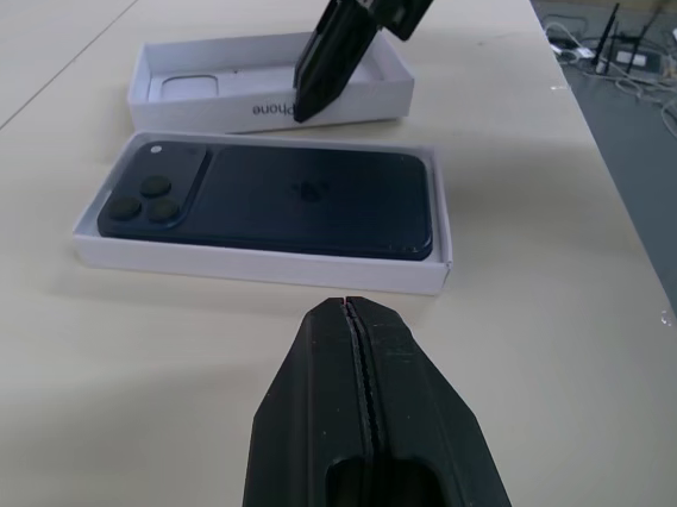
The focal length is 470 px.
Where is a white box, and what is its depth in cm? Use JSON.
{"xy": [424, 277], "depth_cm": 20.1}
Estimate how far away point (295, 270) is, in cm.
20.5
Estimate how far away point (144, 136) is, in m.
0.260
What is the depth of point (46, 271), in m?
0.217
